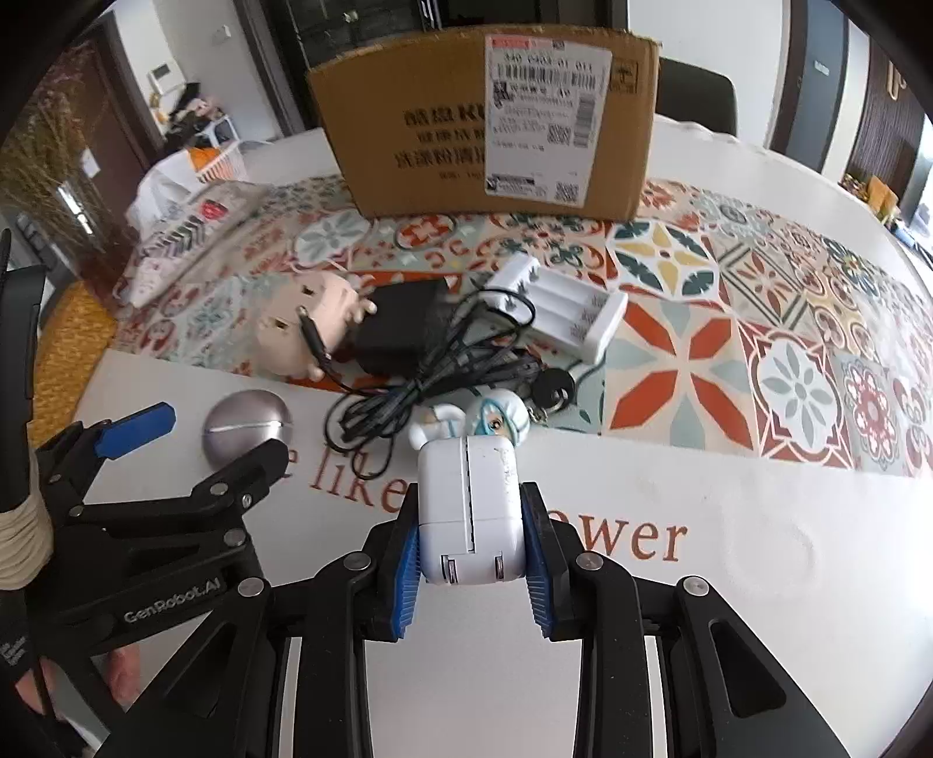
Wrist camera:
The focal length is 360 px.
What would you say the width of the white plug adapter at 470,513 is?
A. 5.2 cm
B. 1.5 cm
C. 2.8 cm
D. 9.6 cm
C
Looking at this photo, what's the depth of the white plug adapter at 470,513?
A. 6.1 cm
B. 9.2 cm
B
